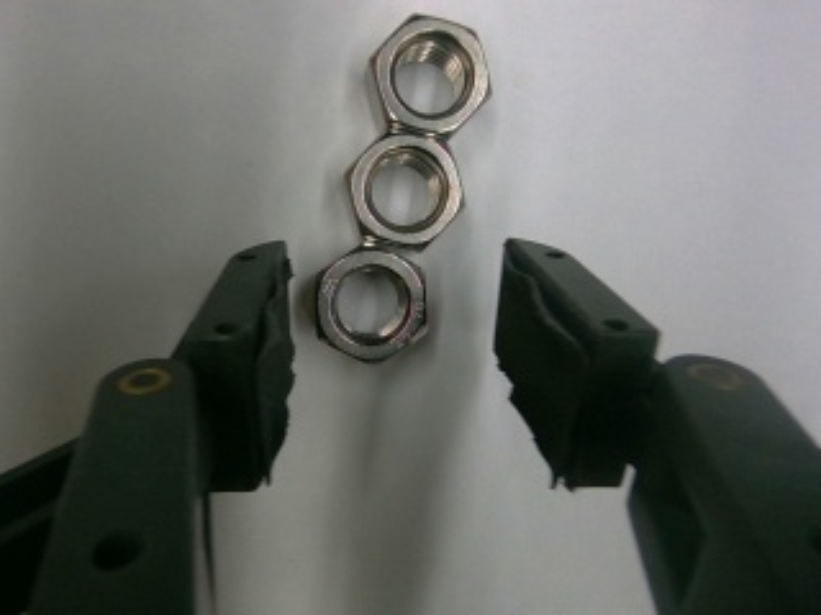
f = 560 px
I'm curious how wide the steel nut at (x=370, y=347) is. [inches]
~0.8 inches

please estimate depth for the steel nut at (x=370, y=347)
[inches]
~4.3 inches

